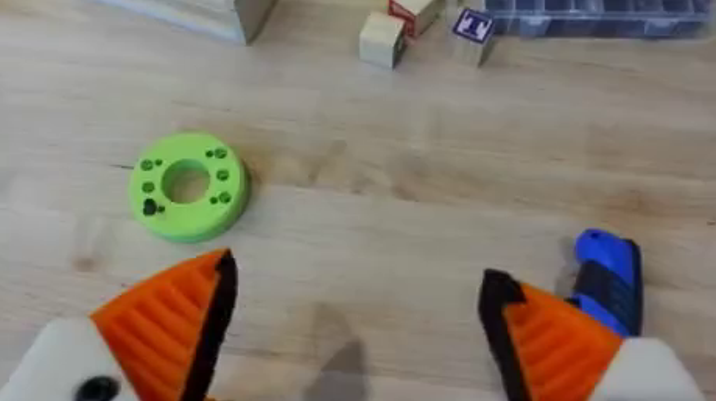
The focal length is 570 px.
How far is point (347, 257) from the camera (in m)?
0.431
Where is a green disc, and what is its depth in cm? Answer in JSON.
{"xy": [181, 156], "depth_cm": 44.1}
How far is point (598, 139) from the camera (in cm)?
45.9
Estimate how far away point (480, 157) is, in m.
0.456
